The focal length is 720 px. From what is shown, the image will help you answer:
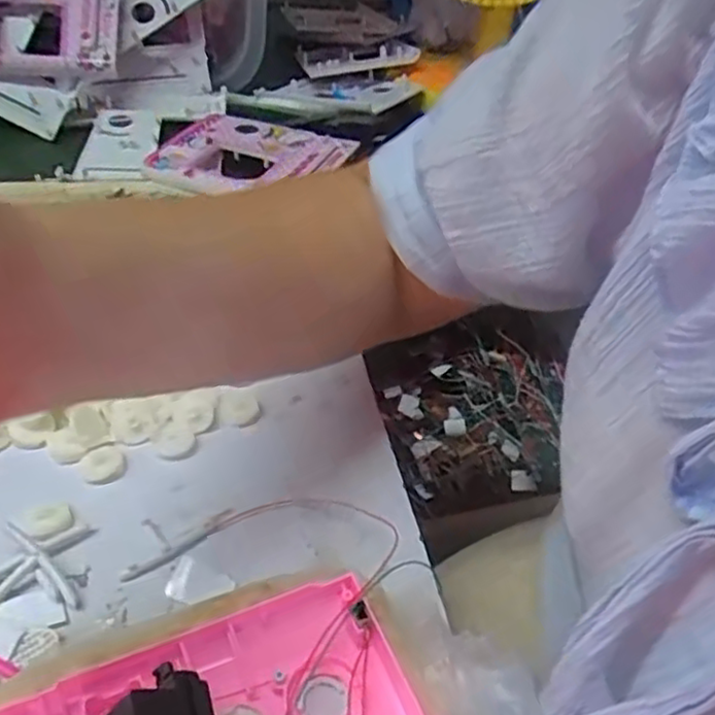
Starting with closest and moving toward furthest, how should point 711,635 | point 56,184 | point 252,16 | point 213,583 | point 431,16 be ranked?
1. point 711,635
2. point 213,583
3. point 56,184
4. point 252,16
5. point 431,16

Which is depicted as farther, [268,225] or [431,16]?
[431,16]

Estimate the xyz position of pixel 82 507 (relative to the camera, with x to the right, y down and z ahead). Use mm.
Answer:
(-141, 77, 366)

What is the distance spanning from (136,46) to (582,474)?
57.9cm

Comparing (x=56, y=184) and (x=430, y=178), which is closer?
(x=430, y=178)

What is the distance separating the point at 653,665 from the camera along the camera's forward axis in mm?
253

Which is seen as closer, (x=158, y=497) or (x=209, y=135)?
(x=158, y=497)

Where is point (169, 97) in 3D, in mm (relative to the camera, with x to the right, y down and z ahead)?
(-178, -246, 676)

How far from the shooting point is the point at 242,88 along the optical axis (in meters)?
0.721

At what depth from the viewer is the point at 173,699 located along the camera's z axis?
0.777 feet

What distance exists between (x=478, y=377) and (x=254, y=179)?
349 mm

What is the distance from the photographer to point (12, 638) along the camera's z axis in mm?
309

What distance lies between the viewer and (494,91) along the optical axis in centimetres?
28.9

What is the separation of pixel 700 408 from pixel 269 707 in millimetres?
191

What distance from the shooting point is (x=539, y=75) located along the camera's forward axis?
275mm

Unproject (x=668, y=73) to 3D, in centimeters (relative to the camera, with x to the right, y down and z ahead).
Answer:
(10.7, -9.8, 24.6)

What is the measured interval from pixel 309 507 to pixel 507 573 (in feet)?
0.438

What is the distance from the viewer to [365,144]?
0.632 metres

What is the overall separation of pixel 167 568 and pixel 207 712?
11.2 centimetres

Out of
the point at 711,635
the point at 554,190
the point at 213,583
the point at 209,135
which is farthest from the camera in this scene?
the point at 209,135

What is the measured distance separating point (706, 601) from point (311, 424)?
0.772 ft

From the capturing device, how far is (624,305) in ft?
0.883

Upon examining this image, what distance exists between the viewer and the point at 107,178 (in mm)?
576
